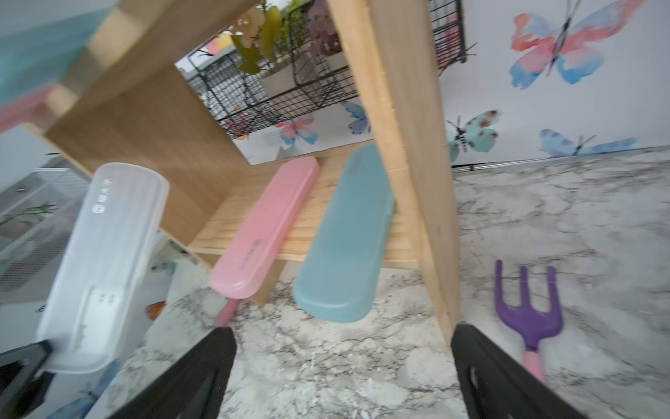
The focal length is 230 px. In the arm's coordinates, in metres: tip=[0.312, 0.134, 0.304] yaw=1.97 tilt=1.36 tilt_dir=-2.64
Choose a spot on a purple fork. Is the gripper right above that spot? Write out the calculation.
Purple fork: at (529, 311)
Where the gripper would land: below the image
Gap right in the image ≈ 0.146 m
Gap up in the image ≈ 0.122 m
Image right, in the arm's axes = (cos(yaw), sin(yaw)) = (cos(1.97), sin(1.97)) = (-0.389, 0.921)
Image up, in the arm's axes = (-sin(yaw), cos(yaw)) = (-0.921, -0.389)
Move = gap right × image right + gap up × image up = 0.146 × (-0.389, 0.921) + 0.122 × (-0.921, -0.389) = (-0.169, 0.087) m
New position = tip + move = (0.312, 0.134) + (-0.169, 0.087) = (0.143, 0.221) m
Distance to move = √((-0.169)² + 0.087²) = 0.190 m
Lined up (within 0.02 m)? 0.190 ≥ 0.02, so no
